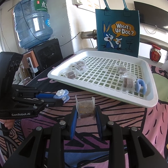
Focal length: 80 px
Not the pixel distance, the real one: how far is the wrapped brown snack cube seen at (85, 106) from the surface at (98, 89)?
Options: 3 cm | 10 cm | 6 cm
6 cm
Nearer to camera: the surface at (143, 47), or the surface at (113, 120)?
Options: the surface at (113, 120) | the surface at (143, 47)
the surface at (113, 120)
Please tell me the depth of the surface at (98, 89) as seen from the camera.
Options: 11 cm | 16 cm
16 cm
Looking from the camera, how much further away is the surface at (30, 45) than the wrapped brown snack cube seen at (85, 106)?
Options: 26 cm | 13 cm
26 cm
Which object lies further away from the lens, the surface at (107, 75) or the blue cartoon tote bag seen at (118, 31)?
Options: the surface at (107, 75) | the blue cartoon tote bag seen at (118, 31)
the blue cartoon tote bag seen at (118, 31)
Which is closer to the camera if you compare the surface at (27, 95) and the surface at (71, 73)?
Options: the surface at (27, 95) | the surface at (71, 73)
the surface at (27, 95)
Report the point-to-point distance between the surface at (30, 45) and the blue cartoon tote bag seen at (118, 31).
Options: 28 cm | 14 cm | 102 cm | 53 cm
53 cm
